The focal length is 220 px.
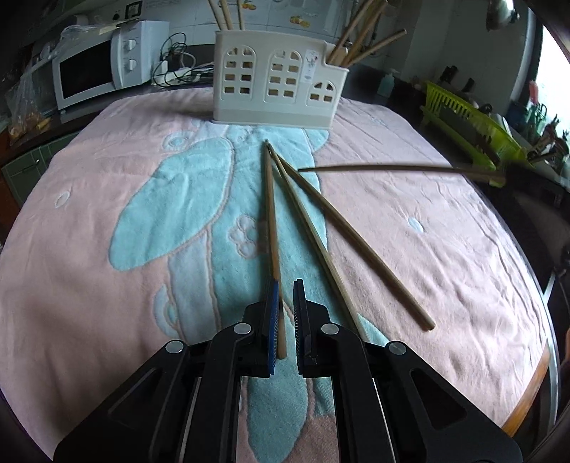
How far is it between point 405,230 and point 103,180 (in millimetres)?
329

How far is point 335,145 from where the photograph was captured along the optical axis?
288 mm

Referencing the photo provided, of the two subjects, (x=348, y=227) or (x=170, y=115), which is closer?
(x=348, y=227)

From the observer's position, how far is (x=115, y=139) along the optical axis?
0.232 m

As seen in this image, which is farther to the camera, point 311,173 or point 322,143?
point 322,143

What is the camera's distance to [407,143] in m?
0.373

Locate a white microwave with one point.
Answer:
(93, 71)

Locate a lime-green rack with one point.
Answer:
[500, 138]

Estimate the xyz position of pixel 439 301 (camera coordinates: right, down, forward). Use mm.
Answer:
(133, 63, 151)

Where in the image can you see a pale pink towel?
(89, 285)

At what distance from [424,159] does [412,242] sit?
24.2 cm

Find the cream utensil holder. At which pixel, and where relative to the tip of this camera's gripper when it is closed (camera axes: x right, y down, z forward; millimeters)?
[278, 93], offset (-12, -226, 134)

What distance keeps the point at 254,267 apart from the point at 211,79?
678 mm

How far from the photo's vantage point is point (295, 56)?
223 millimetres

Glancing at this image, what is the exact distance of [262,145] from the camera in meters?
0.255

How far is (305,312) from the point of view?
0.092m

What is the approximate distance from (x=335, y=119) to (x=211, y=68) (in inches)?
25.72

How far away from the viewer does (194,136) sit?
25.3cm

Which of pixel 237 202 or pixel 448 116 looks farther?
pixel 448 116

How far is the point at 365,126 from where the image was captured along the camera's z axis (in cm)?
37.5

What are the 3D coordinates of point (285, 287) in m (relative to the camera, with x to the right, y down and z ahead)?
(-0.001, 0.038, 0.144)
